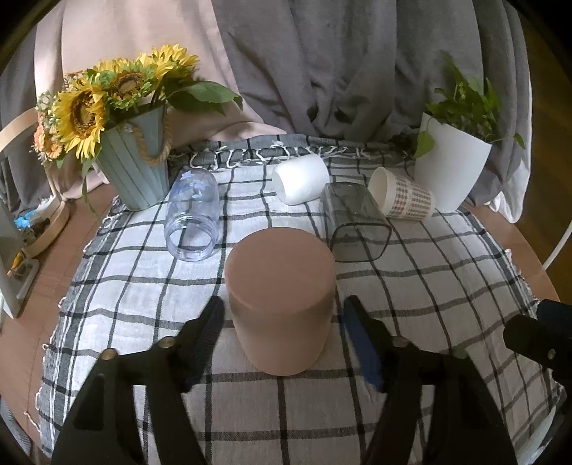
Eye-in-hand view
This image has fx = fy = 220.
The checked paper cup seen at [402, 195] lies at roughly twenty-six centimetres from the camera.
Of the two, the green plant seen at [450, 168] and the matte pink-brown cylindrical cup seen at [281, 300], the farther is the green plant.
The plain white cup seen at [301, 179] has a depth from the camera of twenty-nine centimetres.
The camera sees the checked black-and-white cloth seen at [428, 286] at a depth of twenty-two centimetres.
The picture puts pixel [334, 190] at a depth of twenty-five centimetres.
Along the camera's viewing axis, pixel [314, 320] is ten centimetres out.
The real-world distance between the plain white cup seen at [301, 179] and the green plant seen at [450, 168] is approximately twenty-five centimetres.
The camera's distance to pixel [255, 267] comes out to eleven centimetres.
